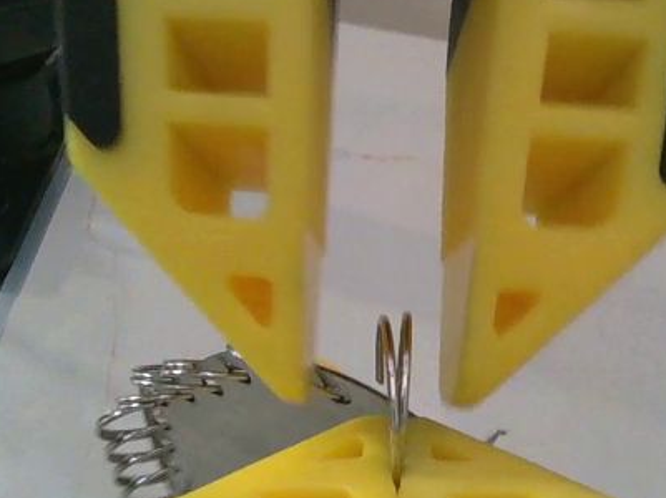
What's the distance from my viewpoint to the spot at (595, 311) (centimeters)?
41.9 cm
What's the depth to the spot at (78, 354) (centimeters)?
33.6 cm
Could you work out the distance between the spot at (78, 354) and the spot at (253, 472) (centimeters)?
28.5 cm
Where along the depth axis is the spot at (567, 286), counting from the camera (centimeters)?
6.9 cm
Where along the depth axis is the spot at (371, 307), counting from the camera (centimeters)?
38.9 cm
